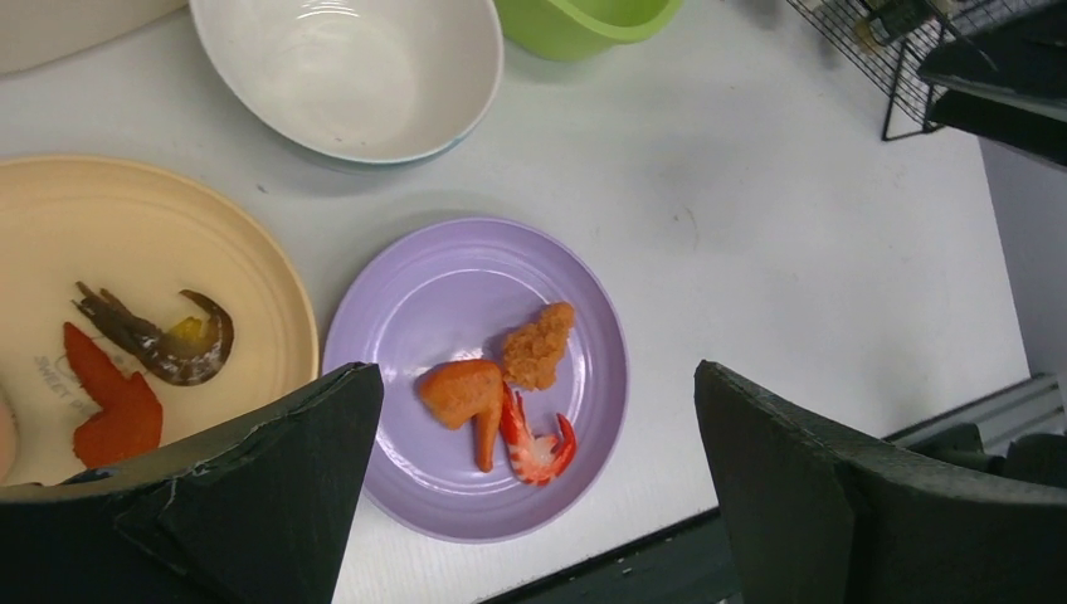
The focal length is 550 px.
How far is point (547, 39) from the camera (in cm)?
37.1
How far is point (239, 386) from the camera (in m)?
0.296
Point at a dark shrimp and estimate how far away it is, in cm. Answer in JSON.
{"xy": [170, 342], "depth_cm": 28.1}
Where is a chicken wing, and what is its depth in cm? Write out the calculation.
Position in the image: (459, 390)
Edges: (450, 429), (503, 380)
Span in the image = √((503 − 450)² + (429 − 380)²) = 72 px
True span ≈ 4.4 cm
Distance from the camera = focal length × true span ÷ span in the image = 550 × 4.4 ÷ 72 = 33.6 cm
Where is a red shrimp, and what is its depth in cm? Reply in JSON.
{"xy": [535, 441], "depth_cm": 35.8}
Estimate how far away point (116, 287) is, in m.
0.278
